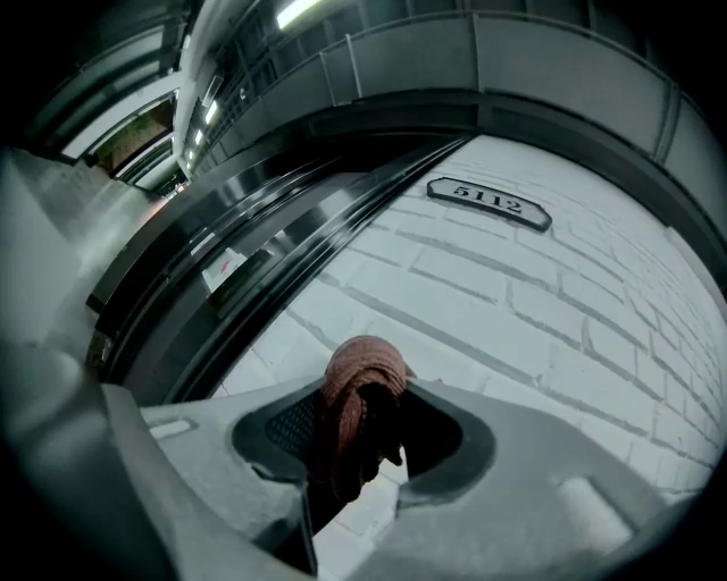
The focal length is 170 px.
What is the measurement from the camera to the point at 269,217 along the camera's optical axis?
2.933 feet

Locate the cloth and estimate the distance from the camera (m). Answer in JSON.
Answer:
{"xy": [361, 398], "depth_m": 0.077}

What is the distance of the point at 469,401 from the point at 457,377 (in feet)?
0.285

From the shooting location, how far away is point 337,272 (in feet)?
0.777

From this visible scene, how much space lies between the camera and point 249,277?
204 millimetres

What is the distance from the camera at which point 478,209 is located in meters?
0.277

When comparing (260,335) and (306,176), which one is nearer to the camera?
(260,335)

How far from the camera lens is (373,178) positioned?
334mm

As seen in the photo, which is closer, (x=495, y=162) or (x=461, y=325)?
(x=461, y=325)

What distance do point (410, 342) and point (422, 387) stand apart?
8.4cm

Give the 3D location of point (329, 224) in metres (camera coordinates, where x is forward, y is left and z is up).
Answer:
(0.248, 0.052, 0.100)

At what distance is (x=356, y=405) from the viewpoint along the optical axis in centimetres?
7.6

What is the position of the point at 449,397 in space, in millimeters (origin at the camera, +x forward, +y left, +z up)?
(69, -40, -51)

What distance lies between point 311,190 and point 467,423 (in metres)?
1.278

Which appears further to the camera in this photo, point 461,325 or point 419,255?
point 419,255

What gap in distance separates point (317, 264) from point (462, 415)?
22.7 cm

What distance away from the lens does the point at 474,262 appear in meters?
0.207

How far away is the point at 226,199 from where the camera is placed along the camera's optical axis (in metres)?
1.381

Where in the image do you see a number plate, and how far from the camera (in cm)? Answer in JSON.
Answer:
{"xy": [489, 205], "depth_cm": 26.6}
